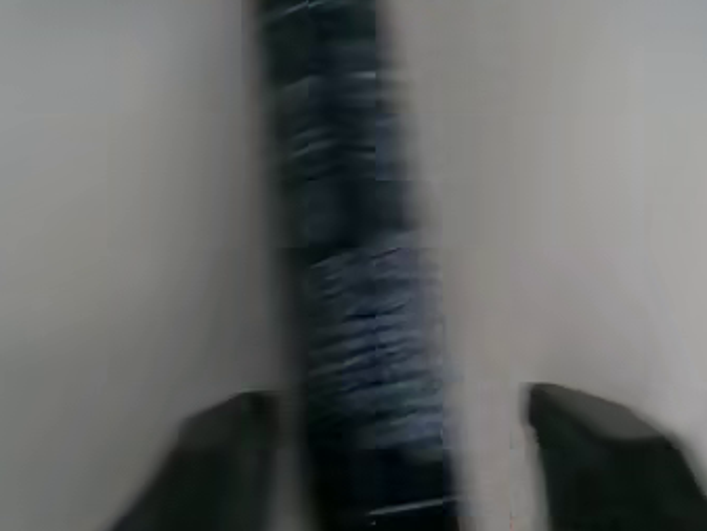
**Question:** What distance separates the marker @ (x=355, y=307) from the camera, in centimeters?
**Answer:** 9.9

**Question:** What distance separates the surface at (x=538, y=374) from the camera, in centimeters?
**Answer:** 10.9

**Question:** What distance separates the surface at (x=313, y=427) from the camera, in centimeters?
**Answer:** 9.3

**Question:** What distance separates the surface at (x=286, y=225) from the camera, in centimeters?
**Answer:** 10.3

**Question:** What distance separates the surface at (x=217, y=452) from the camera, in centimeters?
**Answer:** 7.6

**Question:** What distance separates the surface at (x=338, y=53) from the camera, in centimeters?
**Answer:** 10.4

